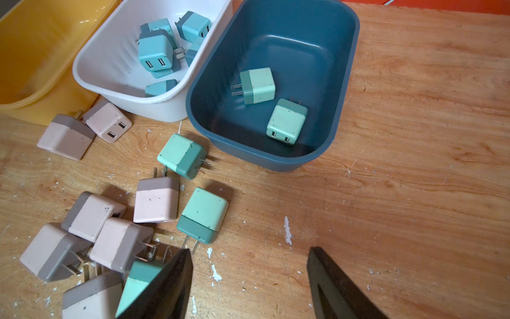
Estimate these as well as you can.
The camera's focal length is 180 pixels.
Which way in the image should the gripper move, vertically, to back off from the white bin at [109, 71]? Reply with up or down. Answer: down
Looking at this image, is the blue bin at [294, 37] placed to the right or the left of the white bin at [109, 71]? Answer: right
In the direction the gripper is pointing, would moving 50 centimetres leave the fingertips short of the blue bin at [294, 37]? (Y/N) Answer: N
